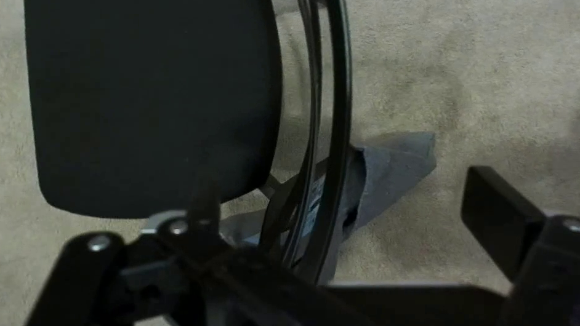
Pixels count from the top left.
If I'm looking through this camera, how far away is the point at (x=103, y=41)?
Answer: 71.5 cm
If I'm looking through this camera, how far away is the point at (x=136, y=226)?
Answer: 130.5 cm
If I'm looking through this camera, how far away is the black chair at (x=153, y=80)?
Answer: 71.2 cm
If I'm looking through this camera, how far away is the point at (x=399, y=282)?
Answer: 116.4 cm
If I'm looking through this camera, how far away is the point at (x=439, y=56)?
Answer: 106.6 cm
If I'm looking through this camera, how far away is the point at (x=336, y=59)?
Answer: 27.7 cm
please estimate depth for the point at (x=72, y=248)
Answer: 10.4 cm
